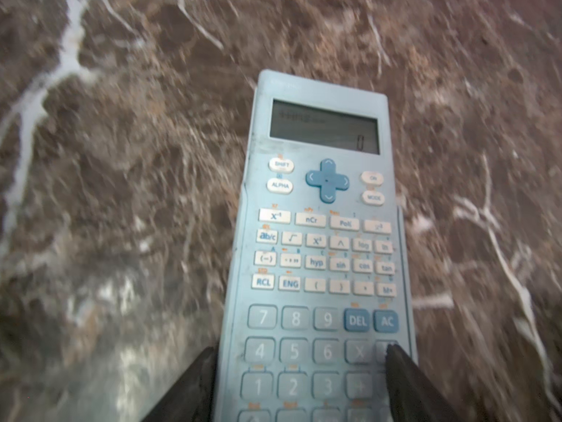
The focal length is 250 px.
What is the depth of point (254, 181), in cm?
10.6
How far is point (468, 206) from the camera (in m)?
0.153
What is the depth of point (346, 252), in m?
0.104
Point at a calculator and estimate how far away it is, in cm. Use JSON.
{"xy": [317, 310], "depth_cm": 9.4}
